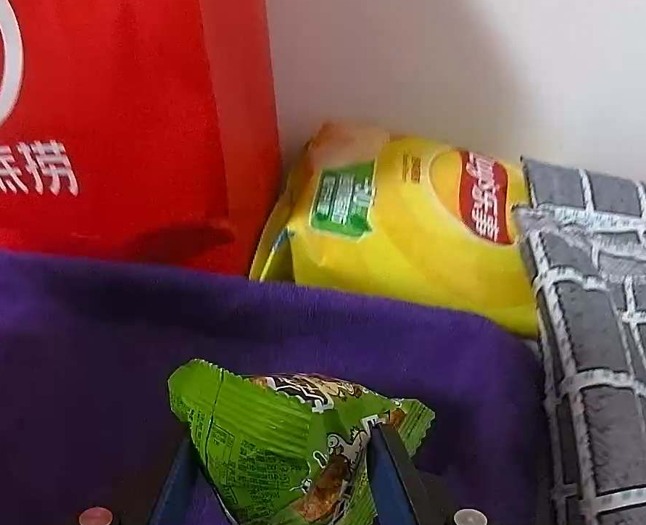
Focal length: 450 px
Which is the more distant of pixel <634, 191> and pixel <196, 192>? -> Pixel <634, 191>
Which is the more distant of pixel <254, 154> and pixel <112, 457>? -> Pixel <254, 154>
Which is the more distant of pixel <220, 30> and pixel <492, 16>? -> Pixel <492, 16>
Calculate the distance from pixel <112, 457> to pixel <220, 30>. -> Roughly 0.171 metres
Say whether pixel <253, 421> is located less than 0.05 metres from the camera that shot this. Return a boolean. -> False
